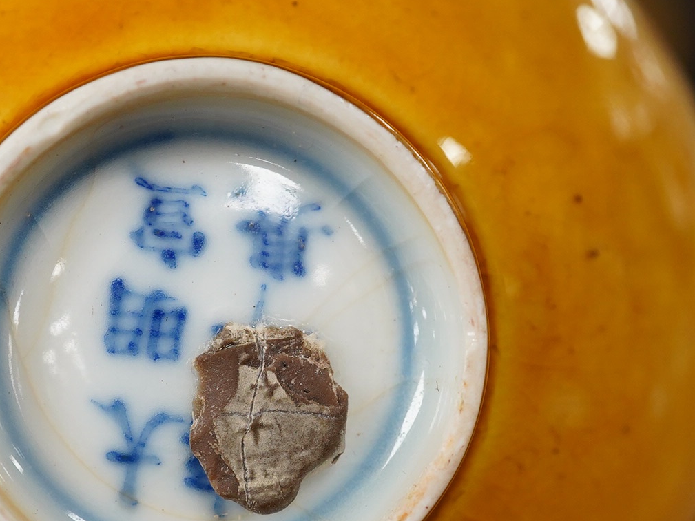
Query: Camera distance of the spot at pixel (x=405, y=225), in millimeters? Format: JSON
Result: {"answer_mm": 140}
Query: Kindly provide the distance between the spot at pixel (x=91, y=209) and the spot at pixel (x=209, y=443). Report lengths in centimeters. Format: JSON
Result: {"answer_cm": 2}
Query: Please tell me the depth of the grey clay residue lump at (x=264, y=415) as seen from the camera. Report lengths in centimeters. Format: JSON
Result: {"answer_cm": 14}
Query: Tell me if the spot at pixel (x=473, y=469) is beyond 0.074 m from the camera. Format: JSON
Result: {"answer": true}
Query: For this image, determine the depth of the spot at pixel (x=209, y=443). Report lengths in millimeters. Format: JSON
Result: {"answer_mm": 138}
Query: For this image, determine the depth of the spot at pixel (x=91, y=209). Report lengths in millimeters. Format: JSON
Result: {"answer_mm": 141}
